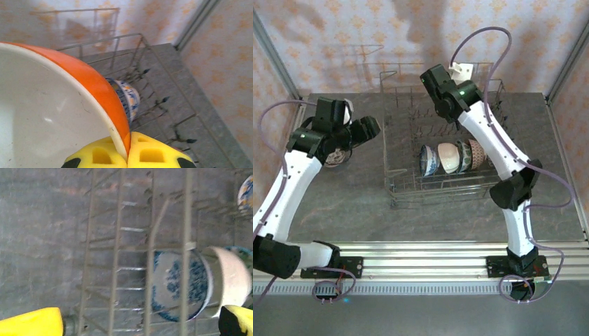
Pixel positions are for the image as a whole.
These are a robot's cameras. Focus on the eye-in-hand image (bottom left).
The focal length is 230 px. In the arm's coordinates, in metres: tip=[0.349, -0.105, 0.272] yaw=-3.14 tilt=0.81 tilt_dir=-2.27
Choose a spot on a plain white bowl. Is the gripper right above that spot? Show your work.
Plain white bowl: at (235, 276)
Where the gripper would land: (37, 281)
Offset right in the picture ≈ 0.247 m
Offset up in the picture ≈ 0.002 m
Picture right, in the arm's axes = (cos(yaw), sin(yaw)) = (cos(-3.14), sin(-3.14)) = (-1.000, -0.002)
Picture up, in the arm's axes = (-sin(yaw), cos(yaw)) = (0.002, -1.000)
Move = offset right · picture right + offset up · picture up = 0.247 · (-1.000, -0.002) + 0.002 · (0.002, -1.000) = (-0.247, -0.002) m
Target = tip + move = (0.349, -0.105) + (-0.247, -0.002) = (0.102, -0.107) m
Length of the move = √((-0.247)² + (-0.002)²) = 0.247 m
Lined up (within 0.02 m)? 0.247 ≥ 0.02, so no
